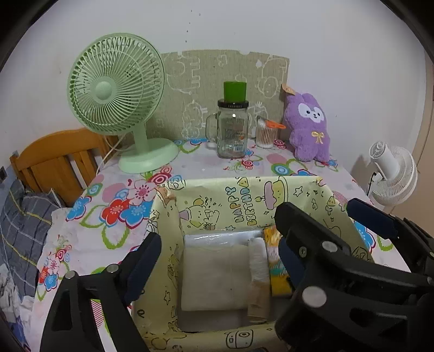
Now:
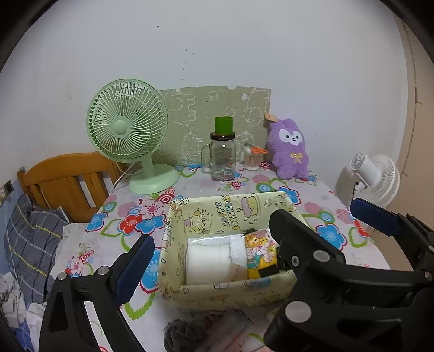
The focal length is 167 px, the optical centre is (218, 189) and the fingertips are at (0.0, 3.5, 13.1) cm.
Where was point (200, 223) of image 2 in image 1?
[202, 216]
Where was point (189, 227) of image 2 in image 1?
[187, 221]
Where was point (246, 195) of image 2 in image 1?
[270, 178]
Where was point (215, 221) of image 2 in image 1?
[224, 214]
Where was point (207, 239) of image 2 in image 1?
[212, 237]
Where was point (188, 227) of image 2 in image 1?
[185, 221]
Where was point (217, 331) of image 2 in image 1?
out of view
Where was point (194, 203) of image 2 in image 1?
[195, 188]
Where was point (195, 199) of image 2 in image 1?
[196, 182]
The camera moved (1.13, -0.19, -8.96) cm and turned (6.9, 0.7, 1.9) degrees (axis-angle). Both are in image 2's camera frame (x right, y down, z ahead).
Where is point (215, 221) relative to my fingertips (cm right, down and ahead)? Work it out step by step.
In image 1: (224, 214)
Lens distortion: small
Without the rotation = (224, 214) rotated by (-6.9, -0.7, -1.9) degrees = (223, 235)
Shift in y = 235 - 221 = 14 px
Pixels from centre = 235 - 189 = 46 px
Depth = (focal length · move down - pixels from centre · move ahead) / shift = (167 · (-0.19) - 46 · (-8.96)) / 14 = (-31.73 - (-412.16)) / 14 = 380.43 / 14 = 27.2 cm
Right of the camera = (x - centre x) · depth / focal length = (215 - 218) · 27.2 / 167 = -0.5 cm
Down from the camera = (y - centre y) · depth / focal length = (221 - 189) · 27.2 / 167 = 5.2 cm
From the fingertips = (right, down, depth) - fingertips = (-0.5, 5.2, 27.2) - (0.0, 3.5, 13.1) = (-0.5, 1.7, 14.1) cm
Between the fingers? no
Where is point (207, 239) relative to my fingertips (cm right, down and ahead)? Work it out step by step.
In image 1: (212, 237)
Lens distortion: small
Without the rotation = (212, 237) rotated by (-6.9, -0.7, -1.9) degrees = (212, 260)
Shift in y = 260 - 239 = 21 px
Pixels from centre = 260 - 189 = 71 px
Depth = (focal length · move down - pixels from centre · move ahead) / shift = (167 · (-0.19) - 71 · (-8.96)) / 21 = (-31.73 - (-636.16)) / 21 = 604.43 / 21 = 28.8 cm
Right of the camera ≈ -2.0 cm
Down from the camera ≈ 9.0 cm
From the fingertips = (right, down, depth) - fingertips = (-2.0, 9.0, 28.8) - (0.0, 3.5, 13.1) = (-2.0, 5.5, 15.7) cm
Between the fingers? no
